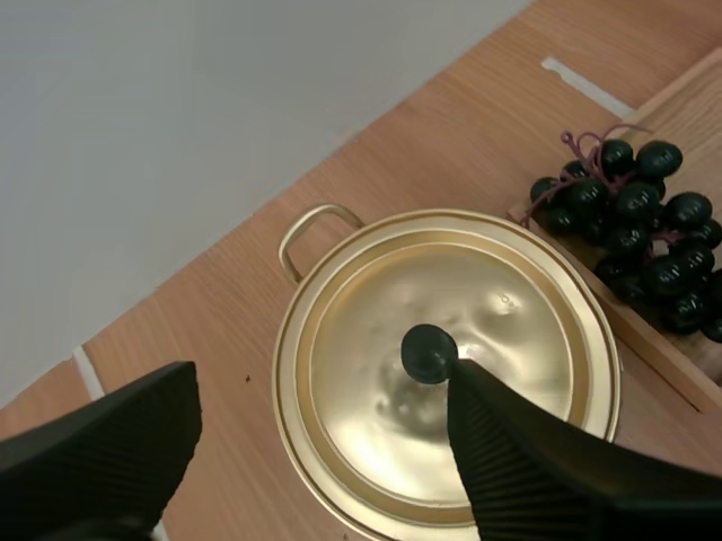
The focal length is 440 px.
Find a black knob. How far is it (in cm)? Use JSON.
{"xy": [430, 349], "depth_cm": 19.5}
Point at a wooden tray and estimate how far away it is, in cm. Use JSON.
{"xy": [683, 115], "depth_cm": 30.7}
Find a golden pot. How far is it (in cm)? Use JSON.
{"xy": [362, 427], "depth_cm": 21.7}
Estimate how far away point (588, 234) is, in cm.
26.5
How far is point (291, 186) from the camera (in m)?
0.37
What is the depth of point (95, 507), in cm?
7.5
